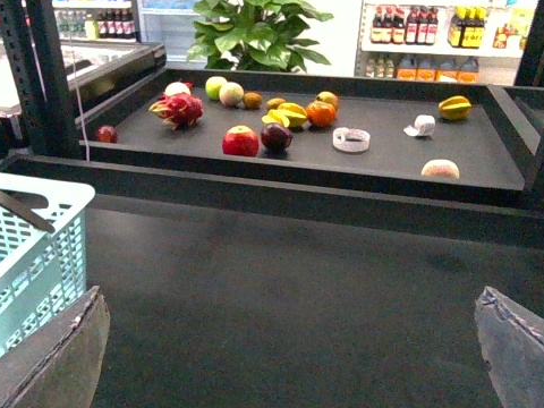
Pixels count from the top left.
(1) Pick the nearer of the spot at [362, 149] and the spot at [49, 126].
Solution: spot at [49, 126]
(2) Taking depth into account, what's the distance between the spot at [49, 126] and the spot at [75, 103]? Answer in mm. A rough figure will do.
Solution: 225
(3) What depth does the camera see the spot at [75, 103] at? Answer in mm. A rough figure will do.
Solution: 1195
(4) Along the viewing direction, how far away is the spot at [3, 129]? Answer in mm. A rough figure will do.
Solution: 997
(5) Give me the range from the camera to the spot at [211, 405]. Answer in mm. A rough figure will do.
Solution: 569
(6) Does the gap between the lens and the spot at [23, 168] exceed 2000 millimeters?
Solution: No
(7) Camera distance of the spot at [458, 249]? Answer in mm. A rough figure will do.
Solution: 860
